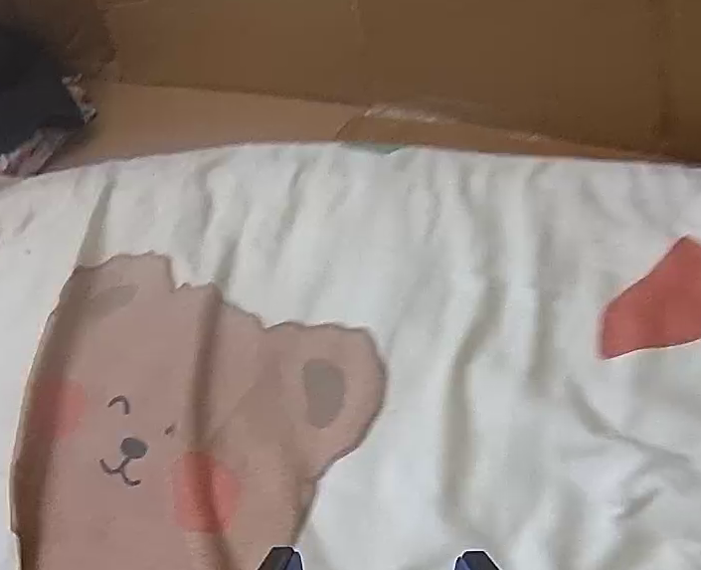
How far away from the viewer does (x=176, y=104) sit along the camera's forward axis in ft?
2.030

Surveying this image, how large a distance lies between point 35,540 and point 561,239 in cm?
29.1

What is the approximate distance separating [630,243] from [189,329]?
225 mm

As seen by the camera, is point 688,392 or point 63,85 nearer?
point 688,392

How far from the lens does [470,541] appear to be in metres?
0.258

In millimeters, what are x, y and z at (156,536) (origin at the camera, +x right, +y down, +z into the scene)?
(-83, 103, 293)

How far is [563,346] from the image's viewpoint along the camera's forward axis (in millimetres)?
315

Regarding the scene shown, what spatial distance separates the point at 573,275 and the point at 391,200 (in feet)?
0.379

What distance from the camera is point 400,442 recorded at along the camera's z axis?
0.299 m

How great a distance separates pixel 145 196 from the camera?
0.470 meters

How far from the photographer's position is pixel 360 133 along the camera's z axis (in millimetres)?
508

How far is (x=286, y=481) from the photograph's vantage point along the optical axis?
298 mm

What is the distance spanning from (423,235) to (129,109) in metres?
0.371

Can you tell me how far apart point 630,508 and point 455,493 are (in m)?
0.067

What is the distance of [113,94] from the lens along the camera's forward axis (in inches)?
26.61

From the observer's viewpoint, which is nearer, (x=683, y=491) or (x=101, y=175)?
(x=683, y=491)

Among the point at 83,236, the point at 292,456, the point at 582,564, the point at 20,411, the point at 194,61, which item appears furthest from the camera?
the point at 194,61

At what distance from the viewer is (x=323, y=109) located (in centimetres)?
54.5

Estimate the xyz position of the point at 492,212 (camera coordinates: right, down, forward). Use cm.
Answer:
(7.4, -3.9, 38.9)

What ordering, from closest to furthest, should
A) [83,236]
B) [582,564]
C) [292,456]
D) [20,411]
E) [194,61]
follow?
[582,564], [292,456], [20,411], [83,236], [194,61]

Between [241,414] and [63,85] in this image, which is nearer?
[241,414]

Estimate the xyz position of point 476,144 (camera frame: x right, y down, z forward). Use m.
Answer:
(0.079, -0.090, 0.465)

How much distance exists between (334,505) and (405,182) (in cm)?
20.3
